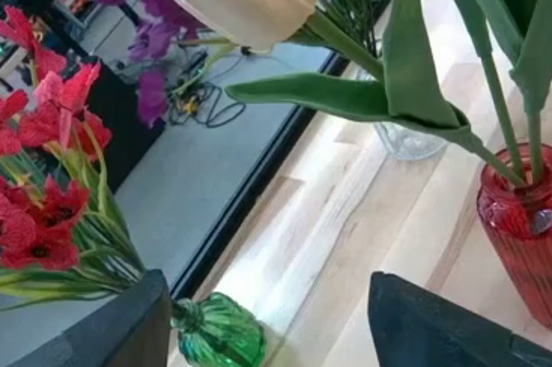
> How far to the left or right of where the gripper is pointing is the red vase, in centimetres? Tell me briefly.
I'd say 14.3 cm to the right.
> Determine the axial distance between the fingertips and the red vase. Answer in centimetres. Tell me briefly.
Roughly 11.5 cm ahead of the tips.
